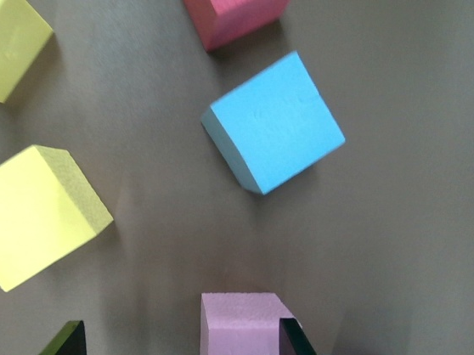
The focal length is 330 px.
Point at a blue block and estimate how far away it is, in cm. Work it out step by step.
Pixel: (273, 126)
Edge pixels: (245, 82), (302, 170)
Apparent size = √((302 - 245)² + (170 - 82)²) = 105 px
Actual size ≈ 6.1 cm
Distance = focal length · actual size / apparent size = 330 · 6.1 / 105 = 19.2 cm
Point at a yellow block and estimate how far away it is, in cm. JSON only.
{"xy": [33, 210], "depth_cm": 18.1}
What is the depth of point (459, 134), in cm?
26.3
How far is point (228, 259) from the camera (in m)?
0.258
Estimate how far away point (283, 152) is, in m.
0.193
